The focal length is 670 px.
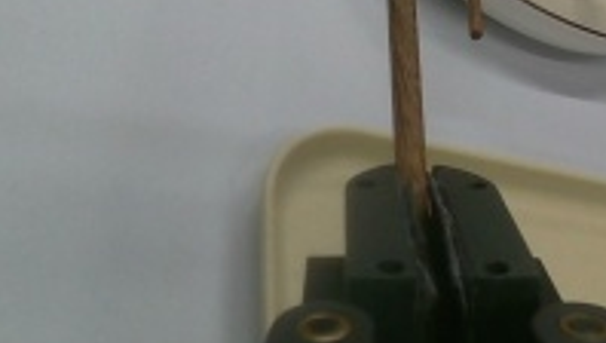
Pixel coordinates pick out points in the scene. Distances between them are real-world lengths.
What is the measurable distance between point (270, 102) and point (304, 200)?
44 millimetres

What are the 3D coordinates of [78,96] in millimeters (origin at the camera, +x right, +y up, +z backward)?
(-66, 22, -203)

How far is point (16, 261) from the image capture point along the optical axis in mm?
166

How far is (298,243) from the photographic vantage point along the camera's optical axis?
0.626 feet

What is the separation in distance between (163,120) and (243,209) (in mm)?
38

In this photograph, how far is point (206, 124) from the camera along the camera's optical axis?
213mm

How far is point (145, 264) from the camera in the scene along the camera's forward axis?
17.7cm

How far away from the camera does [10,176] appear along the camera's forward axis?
18.0 cm

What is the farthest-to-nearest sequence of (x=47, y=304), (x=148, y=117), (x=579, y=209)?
(x=579, y=209), (x=148, y=117), (x=47, y=304)

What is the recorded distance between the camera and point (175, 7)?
0.24m

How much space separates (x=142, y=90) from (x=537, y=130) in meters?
0.16

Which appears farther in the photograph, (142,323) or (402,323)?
(142,323)

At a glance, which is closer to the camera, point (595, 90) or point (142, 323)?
point (142, 323)

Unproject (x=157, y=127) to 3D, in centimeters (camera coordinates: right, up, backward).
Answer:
(-4.4, 1.3, -20.6)

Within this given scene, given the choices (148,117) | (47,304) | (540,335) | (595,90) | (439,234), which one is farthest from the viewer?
(595,90)

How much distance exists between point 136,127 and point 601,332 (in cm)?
16.1

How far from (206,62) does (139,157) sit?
0.05 meters

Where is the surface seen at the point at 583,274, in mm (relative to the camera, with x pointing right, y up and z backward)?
(97, -36, -224)

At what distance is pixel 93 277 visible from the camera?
0.557 feet

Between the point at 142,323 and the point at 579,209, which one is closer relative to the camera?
the point at 142,323

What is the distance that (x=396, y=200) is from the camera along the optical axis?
96 millimetres

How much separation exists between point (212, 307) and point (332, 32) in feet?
0.44

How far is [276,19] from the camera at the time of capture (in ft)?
0.85
